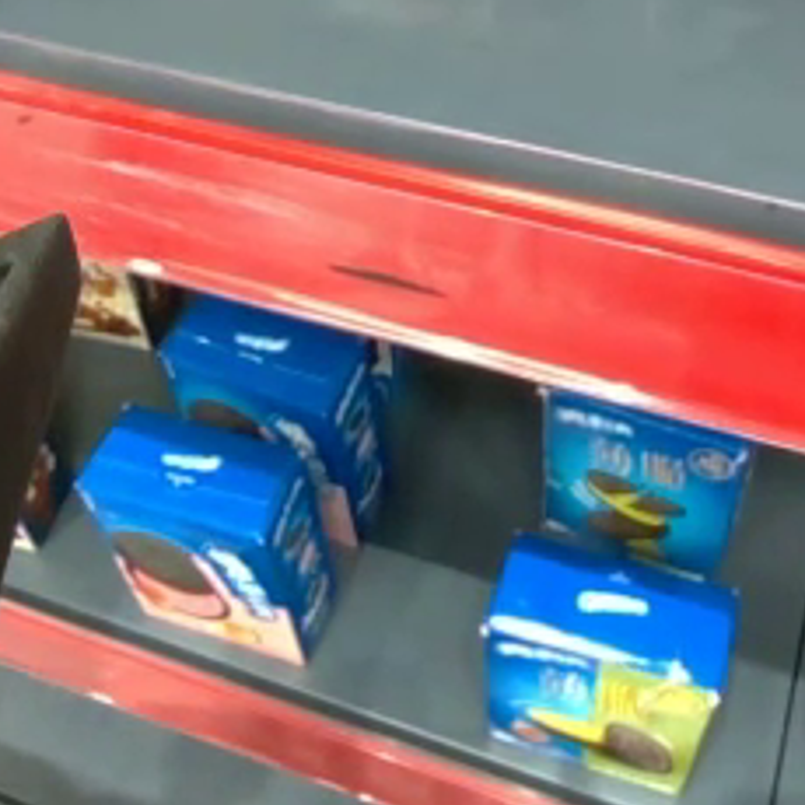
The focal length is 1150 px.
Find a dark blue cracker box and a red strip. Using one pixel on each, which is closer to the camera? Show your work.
Dark blue cracker box: pixel (607, 631), depth ≈ 47.9 cm
Red strip: pixel (467, 803), depth ≈ 59.9 cm
Depths: 47.9 < 59.9
Closer to the camera: dark blue cracker box
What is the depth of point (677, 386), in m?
0.242
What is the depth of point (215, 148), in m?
0.256
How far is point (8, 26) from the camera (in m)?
0.279
